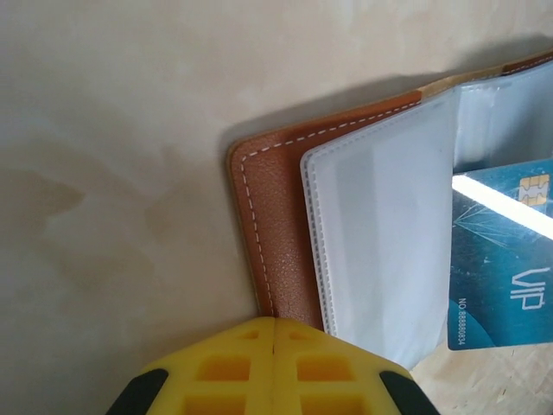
Prompt: Lateral offset, tool tip to the blue VIP credit card located at [498, 259]? Give it in centimeters.
Response: Right 8 centimetres.

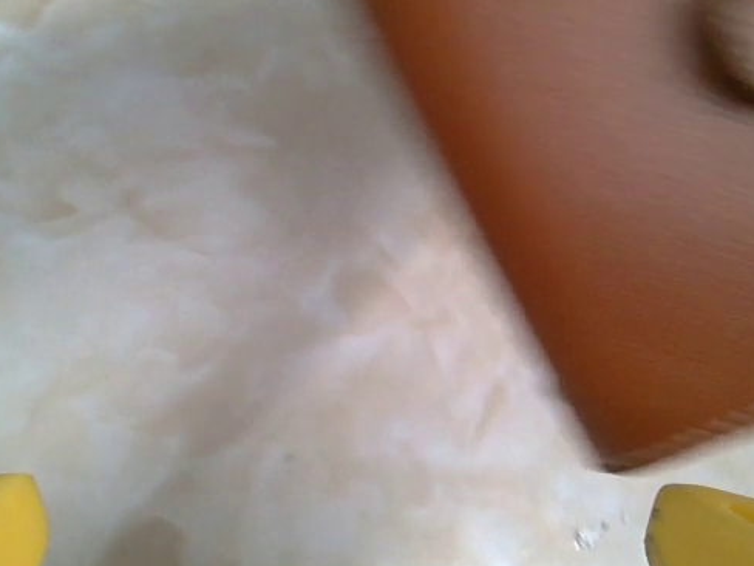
Prompt: Lateral offset, tool tip to the card holder located at [631, 177]? Give it in centimeters.
Response: Right 4 centimetres.

